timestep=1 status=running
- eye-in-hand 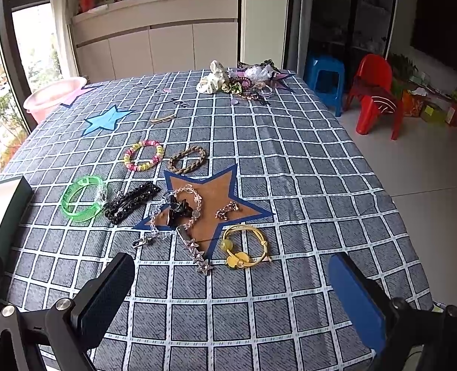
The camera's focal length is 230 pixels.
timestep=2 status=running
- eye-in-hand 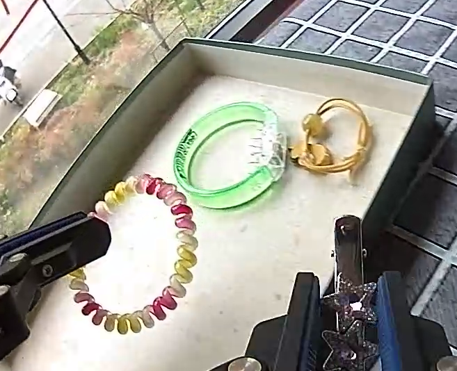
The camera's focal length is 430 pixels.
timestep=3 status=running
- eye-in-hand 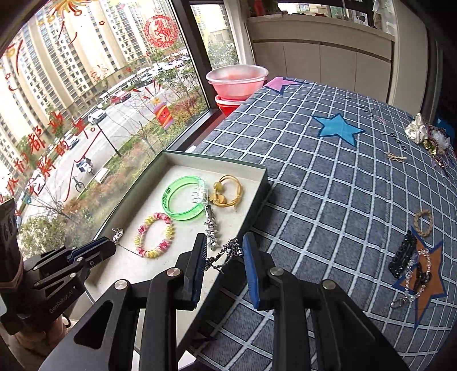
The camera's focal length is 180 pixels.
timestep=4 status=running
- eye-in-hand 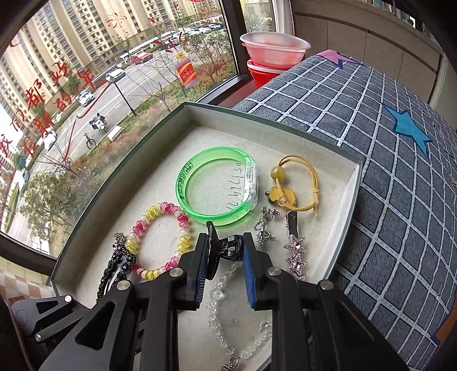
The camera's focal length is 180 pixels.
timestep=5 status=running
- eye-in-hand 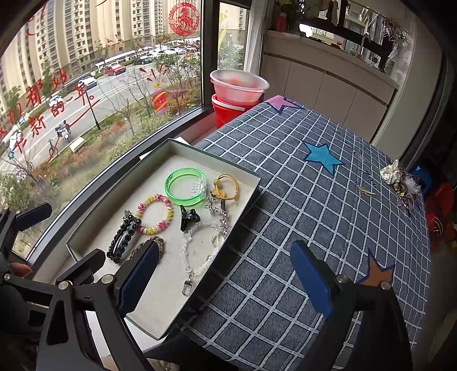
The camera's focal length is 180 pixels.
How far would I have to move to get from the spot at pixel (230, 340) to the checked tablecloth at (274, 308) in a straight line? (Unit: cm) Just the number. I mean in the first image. 5.2
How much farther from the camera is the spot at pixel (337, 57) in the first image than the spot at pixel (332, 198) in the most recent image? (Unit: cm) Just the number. 115.5
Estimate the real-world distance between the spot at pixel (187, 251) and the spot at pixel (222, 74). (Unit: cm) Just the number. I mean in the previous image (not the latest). 113.1
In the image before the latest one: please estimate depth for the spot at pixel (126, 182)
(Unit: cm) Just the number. 17.6
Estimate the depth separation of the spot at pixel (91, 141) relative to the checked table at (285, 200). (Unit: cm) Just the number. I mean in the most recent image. 35.4
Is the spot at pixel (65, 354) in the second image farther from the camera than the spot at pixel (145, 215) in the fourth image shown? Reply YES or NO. YES.
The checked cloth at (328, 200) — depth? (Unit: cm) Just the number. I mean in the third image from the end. 21.5
